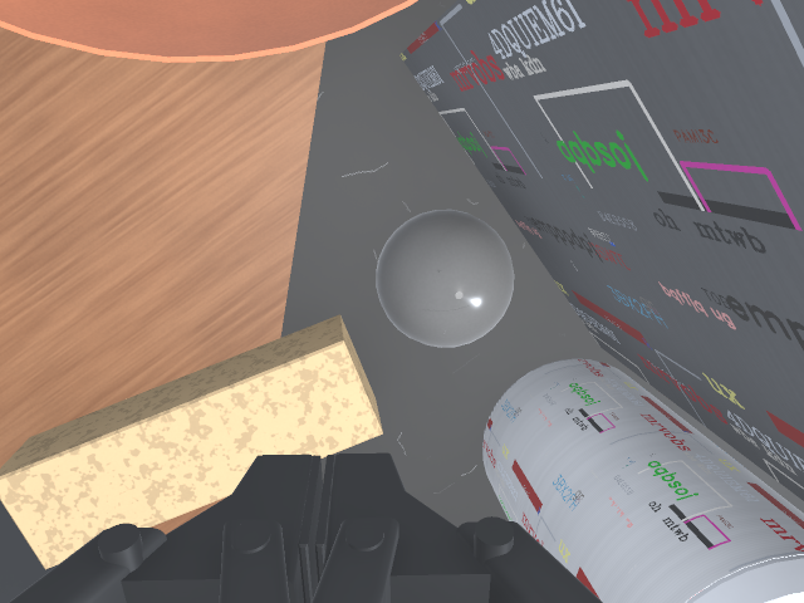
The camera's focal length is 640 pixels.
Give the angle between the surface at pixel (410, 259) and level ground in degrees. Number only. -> 49
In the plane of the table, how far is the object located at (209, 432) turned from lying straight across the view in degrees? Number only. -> 20
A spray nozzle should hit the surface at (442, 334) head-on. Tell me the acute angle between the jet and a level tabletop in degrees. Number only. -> 49
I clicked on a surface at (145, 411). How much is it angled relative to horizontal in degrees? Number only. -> 90
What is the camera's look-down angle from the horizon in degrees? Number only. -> 74
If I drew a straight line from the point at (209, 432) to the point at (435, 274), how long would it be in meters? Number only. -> 0.084
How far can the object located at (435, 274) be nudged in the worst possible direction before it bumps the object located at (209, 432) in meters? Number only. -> 0.015
